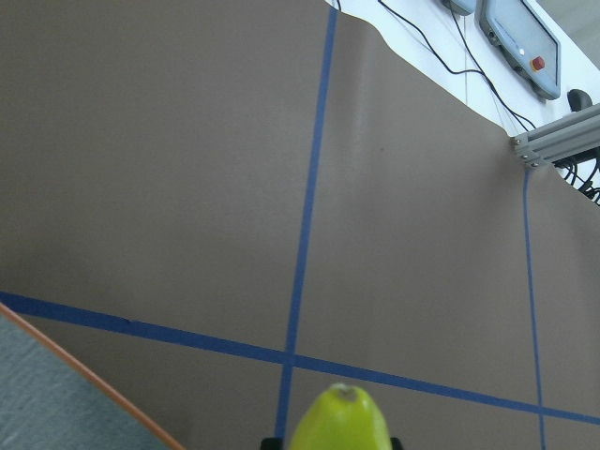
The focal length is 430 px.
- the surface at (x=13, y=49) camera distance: 29.5 cm
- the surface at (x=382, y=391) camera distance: 41.5 cm
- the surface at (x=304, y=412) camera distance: 36.1 cm
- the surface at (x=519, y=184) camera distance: 67.3 cm
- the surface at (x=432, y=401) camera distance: 45.2 cm
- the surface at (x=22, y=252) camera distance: 27.1 cm
